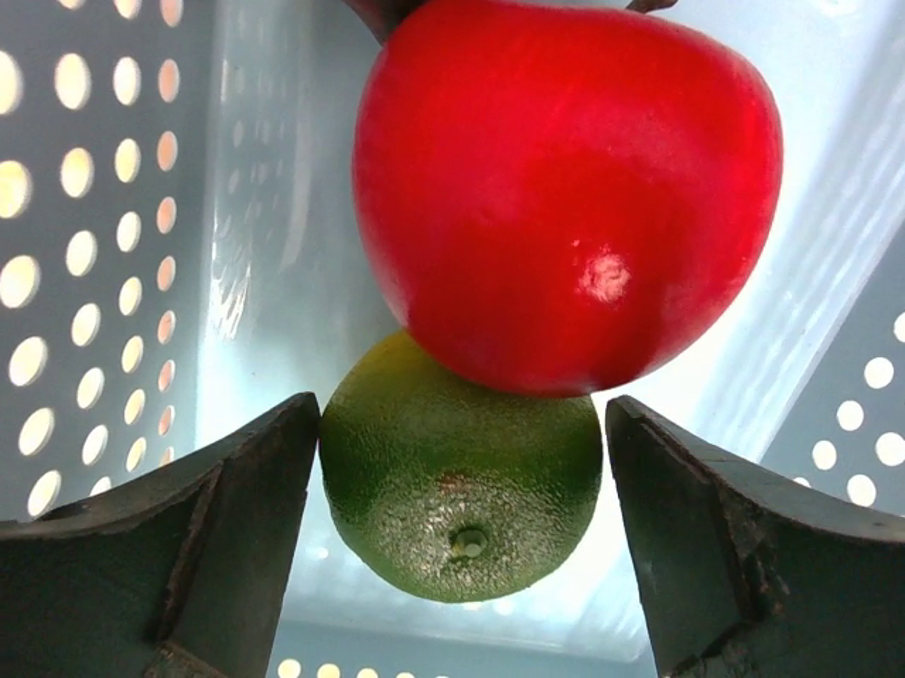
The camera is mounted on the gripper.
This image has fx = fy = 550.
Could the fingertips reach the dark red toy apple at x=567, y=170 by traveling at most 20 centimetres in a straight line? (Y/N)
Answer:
Y.
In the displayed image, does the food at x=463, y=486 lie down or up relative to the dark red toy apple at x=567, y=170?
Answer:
down
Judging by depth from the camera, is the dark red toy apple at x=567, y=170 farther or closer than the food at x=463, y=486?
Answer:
closer
